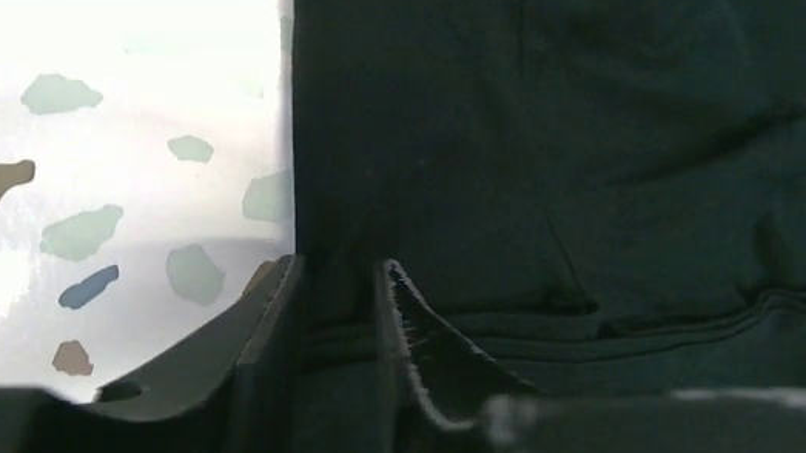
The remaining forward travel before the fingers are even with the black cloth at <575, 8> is 8 cm.
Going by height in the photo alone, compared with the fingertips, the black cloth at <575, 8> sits higher.
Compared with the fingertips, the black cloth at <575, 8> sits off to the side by 7 cm right.
